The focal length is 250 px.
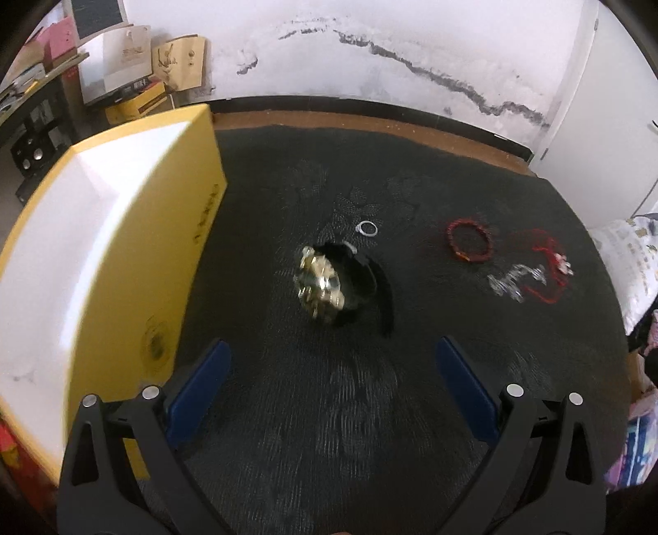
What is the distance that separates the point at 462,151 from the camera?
1.230 metres

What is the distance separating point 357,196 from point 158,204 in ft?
0.671

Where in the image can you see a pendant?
(563, 263)

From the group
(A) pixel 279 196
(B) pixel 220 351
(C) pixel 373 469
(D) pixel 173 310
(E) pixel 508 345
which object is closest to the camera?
(B) pixel 220 351

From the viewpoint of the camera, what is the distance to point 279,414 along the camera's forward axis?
0.510 feet

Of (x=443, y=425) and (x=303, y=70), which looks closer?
(x=443, y=425)

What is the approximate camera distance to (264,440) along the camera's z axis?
144 mm

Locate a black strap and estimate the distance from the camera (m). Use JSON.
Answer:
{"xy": [357, 280], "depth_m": 0.190}

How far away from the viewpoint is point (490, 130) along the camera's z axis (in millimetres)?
1253

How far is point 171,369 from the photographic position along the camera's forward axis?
158 mm

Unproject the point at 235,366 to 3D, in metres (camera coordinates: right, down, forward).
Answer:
(-0.072, 0.075, 0.171)

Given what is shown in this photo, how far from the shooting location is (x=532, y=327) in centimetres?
20.1

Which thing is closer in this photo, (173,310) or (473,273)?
(173,310)

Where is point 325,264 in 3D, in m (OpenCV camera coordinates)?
(-0.003, -0.002, 0.173)

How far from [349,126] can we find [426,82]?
22.04 inches

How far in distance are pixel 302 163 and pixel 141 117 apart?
3.760ft

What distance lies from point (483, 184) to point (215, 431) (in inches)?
17.43

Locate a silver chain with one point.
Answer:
(514,280)

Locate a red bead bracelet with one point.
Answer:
(470, 242)

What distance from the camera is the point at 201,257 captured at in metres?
0.220

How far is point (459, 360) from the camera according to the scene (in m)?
0.085

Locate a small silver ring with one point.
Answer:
(367, 228)
